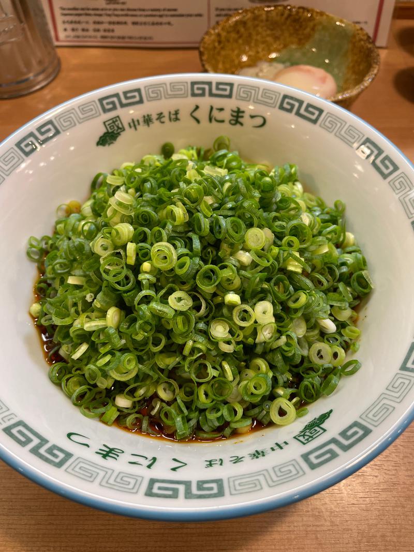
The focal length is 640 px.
1. Would you say the small ceramic side bowl near (294, 45) sits under 940 millimetres away from the camera? (Y/N)
Y
2. What is the distance between the camera and the bowl rim near (309, 10)? [millimetres]
408 millimetres
3. I want to know how far the pile of green onion near (198, 294) is from the camera. [millimetres]
274 millimetres
4. Depth of the spot at pixel (410, 273) from the viewer? [millimetres]
274 millimetres
5. Tell me the distance from the camera to the spot at pixel (274, 339). [millimetres]
273 millimetres
6. Which sits further from the lens, the spot at pixel (410, 94) or the spot at pixel (35, 155)?
the spot at pixel (410, 94)
7. What distance separates the pile of green onion near (198, 294) from the bowl rim near (309, 10)? [millimetres]
232 millimetres
